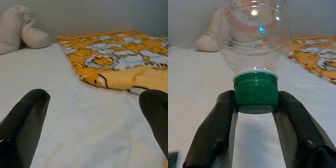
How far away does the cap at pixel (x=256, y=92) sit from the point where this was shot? 8.0 cm
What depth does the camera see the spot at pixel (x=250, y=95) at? 8.0 cm
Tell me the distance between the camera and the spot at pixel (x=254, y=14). 10.8 cm
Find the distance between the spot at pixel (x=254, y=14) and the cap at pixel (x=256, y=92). 6.4 cm
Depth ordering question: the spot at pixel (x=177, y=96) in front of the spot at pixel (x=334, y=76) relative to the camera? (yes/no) Yes
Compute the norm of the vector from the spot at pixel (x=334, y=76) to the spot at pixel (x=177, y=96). 59.9 cm
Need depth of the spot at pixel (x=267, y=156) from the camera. 27.5 cm
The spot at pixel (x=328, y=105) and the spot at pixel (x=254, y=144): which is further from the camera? The spot at pixel (x=328, y=105)
